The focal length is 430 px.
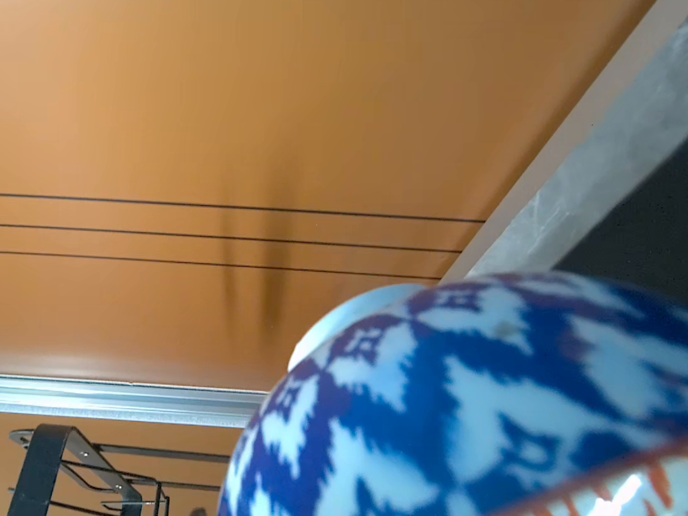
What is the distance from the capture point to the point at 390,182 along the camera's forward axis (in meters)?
0.303

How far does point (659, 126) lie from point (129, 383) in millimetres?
618

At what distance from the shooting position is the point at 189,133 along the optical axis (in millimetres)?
248

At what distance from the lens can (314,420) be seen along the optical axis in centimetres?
6.3

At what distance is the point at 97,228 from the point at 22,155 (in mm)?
78

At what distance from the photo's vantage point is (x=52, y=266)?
0.336m

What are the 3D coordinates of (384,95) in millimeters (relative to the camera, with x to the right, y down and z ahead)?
(18, -81, 249)

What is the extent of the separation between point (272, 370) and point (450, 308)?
517 millimetres

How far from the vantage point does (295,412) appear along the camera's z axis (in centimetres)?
6.7

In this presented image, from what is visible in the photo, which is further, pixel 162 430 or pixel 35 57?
pixel 162 430

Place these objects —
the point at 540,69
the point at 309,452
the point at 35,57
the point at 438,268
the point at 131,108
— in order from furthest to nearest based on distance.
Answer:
the point at 438,268
the point at 540,69
the point at 131,108
the point at 35,57
the point at 309,452

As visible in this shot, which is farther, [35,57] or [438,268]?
[438,268]

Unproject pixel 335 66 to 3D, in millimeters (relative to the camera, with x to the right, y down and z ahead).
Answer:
(-7, -91, 231)

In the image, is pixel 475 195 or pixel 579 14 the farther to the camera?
pixel 475 195

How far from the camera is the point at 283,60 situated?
22.3 centimetres

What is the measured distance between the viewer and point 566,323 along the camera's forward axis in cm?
6.6

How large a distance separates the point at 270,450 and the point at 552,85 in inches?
9.85

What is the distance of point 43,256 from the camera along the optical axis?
0.322 m

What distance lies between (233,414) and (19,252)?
396 millimetres

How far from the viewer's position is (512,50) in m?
0.241

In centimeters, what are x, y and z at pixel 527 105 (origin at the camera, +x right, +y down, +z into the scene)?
(9.1, -7.5, 26.8)

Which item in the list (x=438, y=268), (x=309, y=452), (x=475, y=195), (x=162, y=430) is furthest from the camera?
(x=162, y=430)

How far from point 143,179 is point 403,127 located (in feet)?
0.547
